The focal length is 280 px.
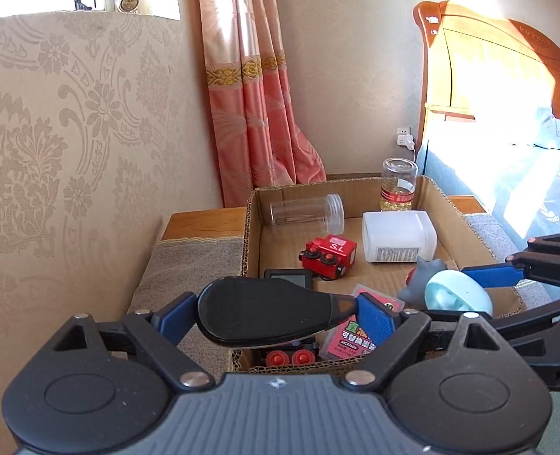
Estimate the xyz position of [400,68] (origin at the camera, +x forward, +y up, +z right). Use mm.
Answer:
(1145, 787, 597)

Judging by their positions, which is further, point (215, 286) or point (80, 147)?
point (80, 147)

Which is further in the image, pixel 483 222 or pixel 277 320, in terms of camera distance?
pixel 483 222

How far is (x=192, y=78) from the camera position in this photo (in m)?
0.63

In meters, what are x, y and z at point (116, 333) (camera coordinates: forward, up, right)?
(0.080, -0.036, -0.056)

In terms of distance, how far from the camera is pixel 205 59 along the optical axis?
2.155 feet

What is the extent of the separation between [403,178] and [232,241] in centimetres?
24.0

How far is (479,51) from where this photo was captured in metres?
0.92

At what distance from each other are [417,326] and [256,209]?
0.959ft

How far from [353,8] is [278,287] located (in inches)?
54.20

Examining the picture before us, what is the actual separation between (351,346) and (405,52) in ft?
4.62

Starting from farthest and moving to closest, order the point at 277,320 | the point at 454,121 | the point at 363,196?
the point at 454,121, the point at 363,196, the point at 277,320

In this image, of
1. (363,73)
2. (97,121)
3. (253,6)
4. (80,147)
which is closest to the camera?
(80,147)

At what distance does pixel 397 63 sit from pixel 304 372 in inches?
56.46

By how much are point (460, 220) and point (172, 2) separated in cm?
72.4

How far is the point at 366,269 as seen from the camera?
0.32 metres

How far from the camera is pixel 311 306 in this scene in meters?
0.14

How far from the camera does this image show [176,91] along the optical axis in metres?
0.53

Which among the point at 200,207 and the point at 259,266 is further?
the point at 200,207

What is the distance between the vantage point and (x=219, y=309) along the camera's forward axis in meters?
0.14

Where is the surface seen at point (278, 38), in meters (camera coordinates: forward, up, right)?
(0.832, 0.665, -0.002)

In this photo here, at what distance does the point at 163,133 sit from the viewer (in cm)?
47.3

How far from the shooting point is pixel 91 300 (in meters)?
0.25
